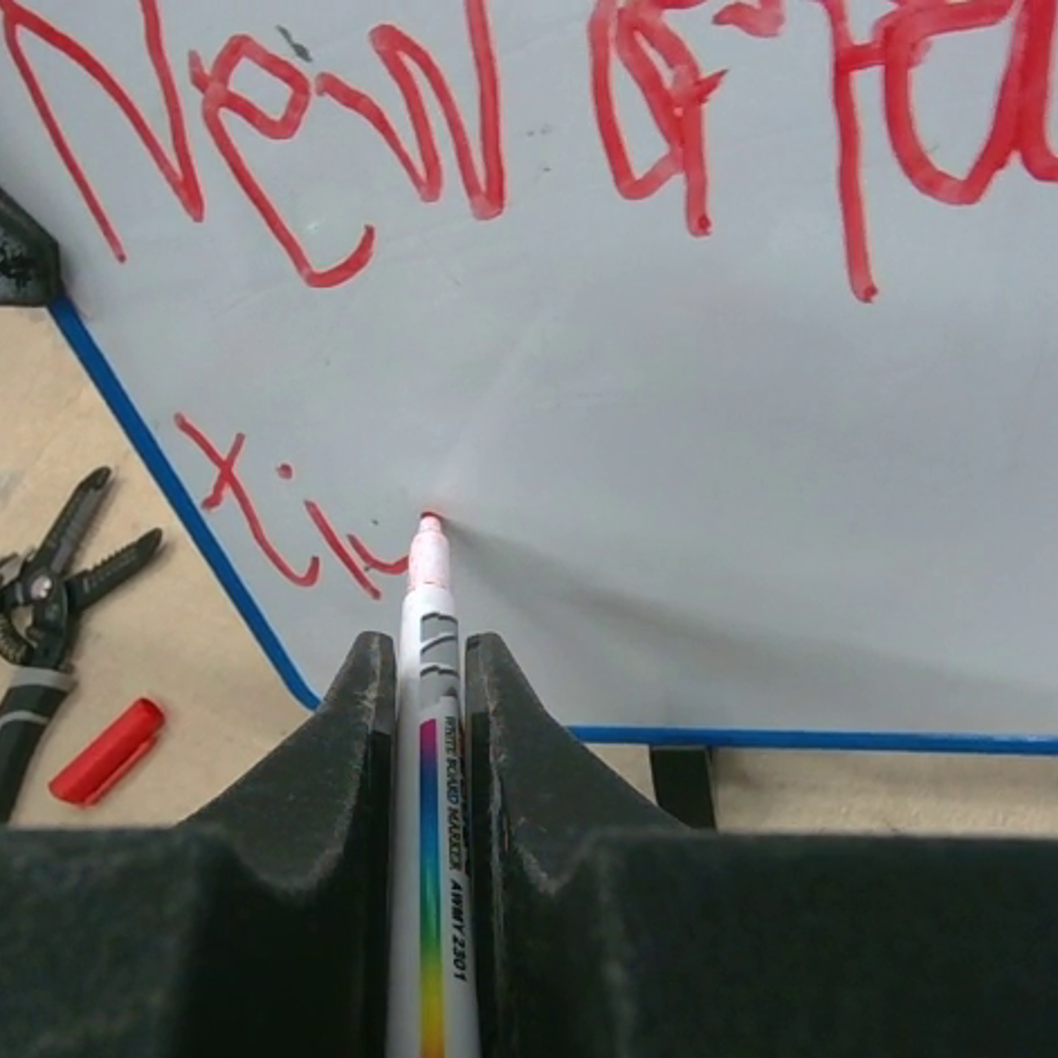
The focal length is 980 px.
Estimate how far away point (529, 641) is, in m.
0.224
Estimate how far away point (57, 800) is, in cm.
32.4
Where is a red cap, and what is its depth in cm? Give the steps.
Pixel: (120, 746)
Edge pixels: (65, 800), (159, 706)
Apparent span = √((159 - 65)² + (800 - 706)²) = 133 px
True span ≈ 4.2 cm
Distance from the camera = focal length · true span / apparent span = 980 · 4.2 / 133 = 30.9 cm
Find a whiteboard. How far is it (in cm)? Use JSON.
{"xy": [834, 313], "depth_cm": 14.9}
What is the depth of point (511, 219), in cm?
15.2
